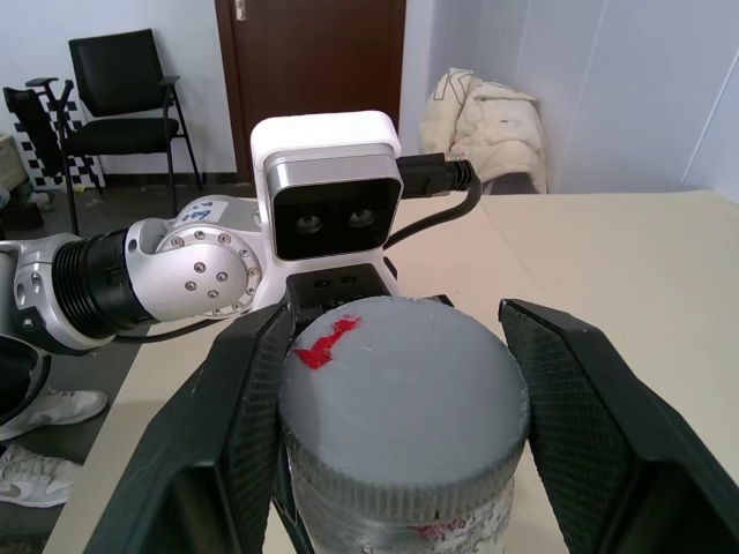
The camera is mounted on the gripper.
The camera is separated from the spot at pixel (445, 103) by 134.9 cm.
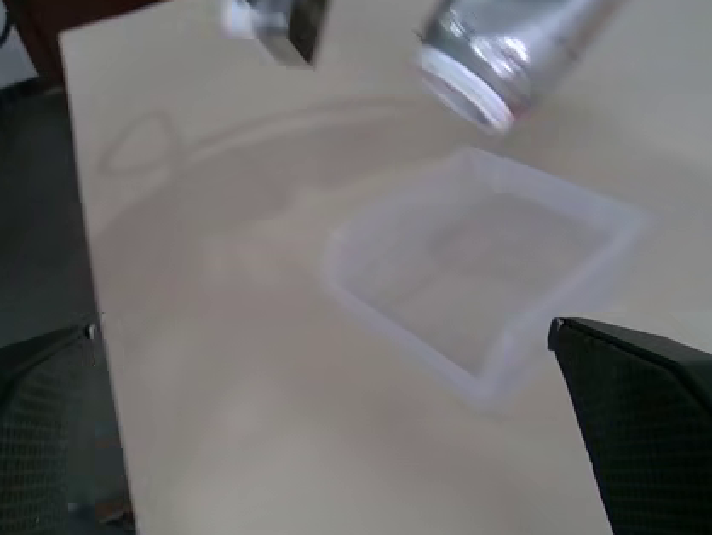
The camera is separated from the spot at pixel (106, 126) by 54.2 cm.
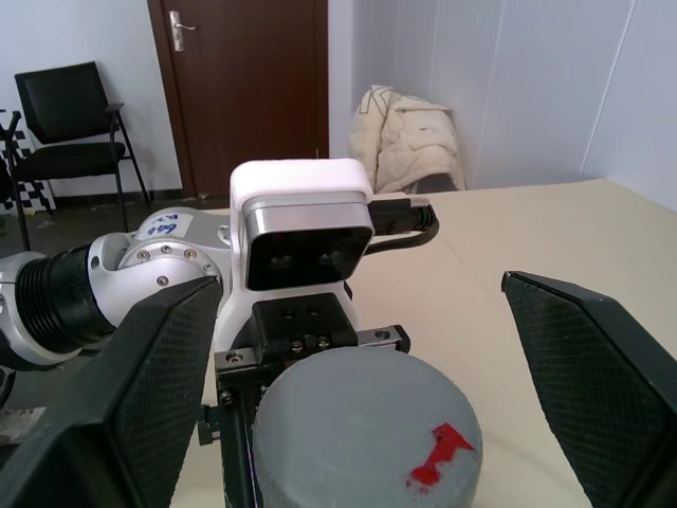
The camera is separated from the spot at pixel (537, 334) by 8.8 cm.
